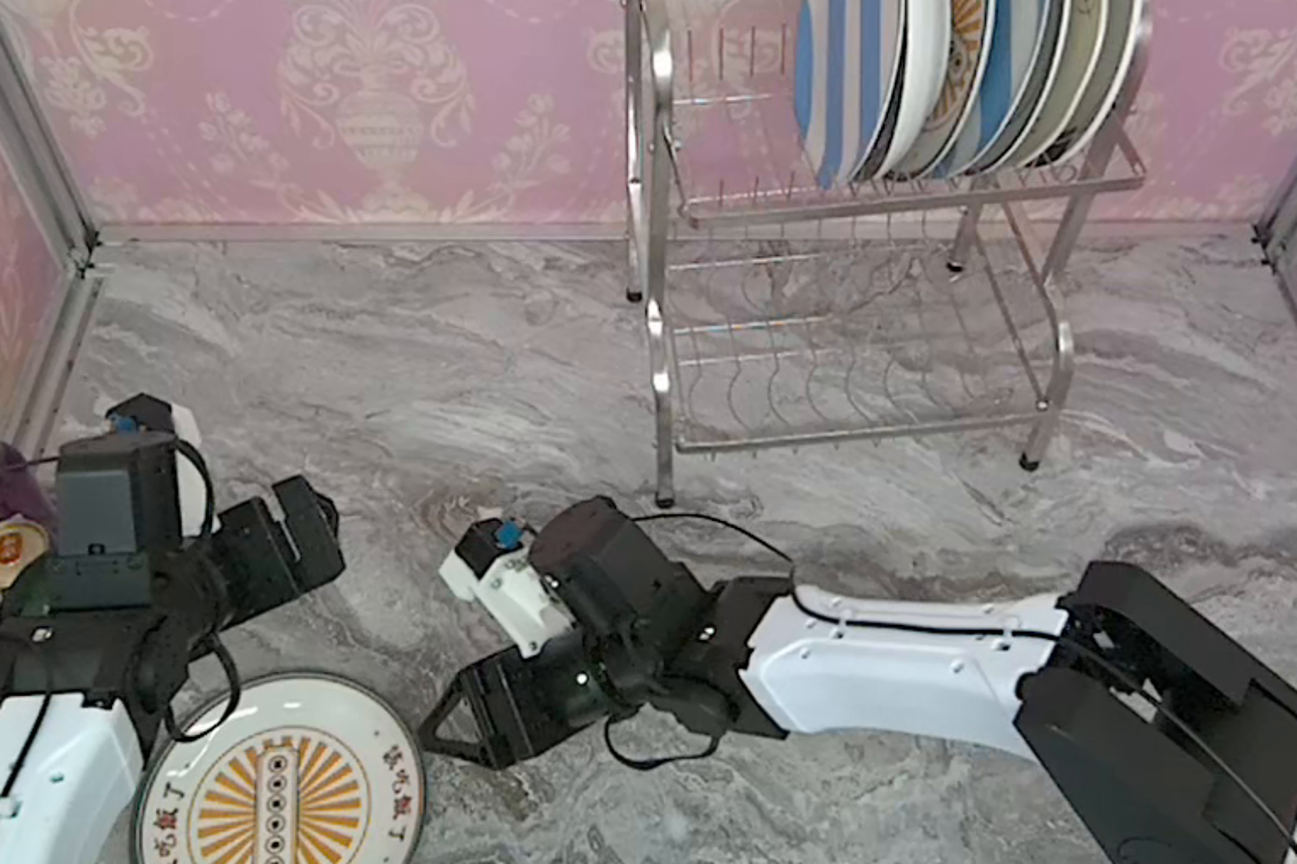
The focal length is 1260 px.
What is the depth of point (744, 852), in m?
0.865
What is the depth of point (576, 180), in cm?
122.6
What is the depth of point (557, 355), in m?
1.146
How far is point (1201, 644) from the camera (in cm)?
53.2
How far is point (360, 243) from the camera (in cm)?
124.9
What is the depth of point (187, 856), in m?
0.856
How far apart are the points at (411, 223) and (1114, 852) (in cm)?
91.5
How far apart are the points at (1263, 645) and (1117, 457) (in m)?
0.189
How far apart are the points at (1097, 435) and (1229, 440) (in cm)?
11.3
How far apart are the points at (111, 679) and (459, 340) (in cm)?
62.8
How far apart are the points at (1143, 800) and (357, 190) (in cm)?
93.9
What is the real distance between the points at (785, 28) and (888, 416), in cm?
35.8
